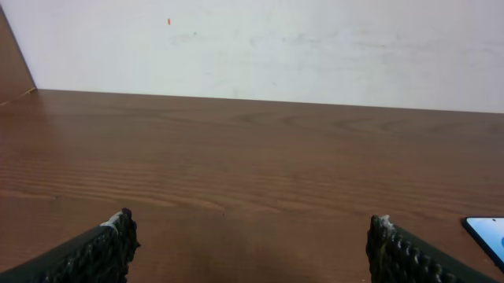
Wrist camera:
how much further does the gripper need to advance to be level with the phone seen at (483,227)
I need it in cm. The phone seen at (483,227) is 15.3 cm ahead.
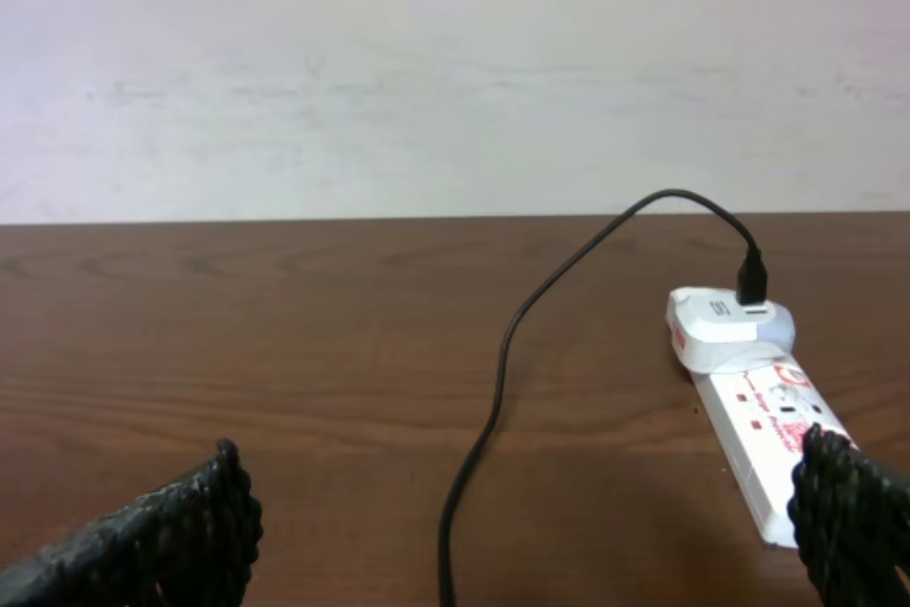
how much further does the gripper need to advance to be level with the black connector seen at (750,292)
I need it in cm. The black connector seen at (750,292) is 23.9 cm ahead.
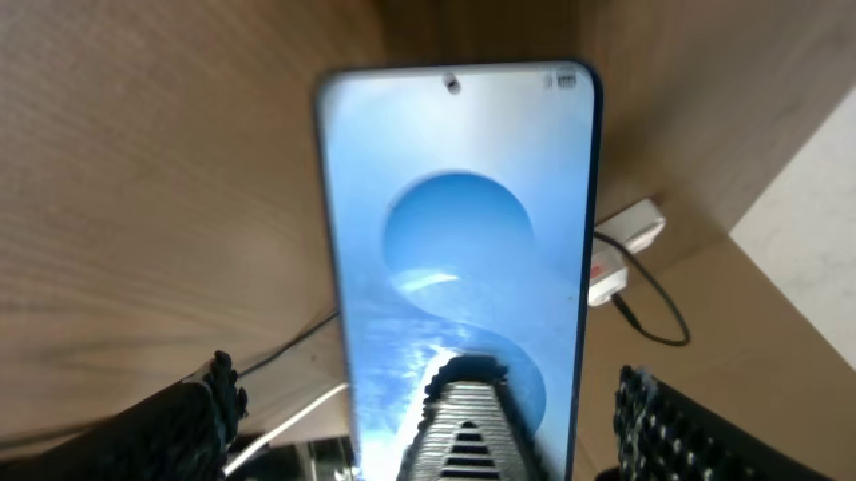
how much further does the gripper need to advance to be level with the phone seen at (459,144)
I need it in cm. The phone seen at (459,144) is 4.6 cm ahead.
